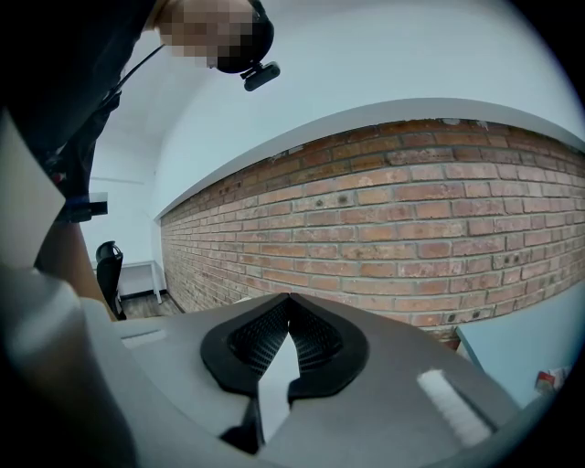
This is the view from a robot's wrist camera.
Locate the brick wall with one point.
column 411, row 228

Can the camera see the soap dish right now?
no

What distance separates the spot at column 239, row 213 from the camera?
0.69 metres

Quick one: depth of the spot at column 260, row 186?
0.61 metres

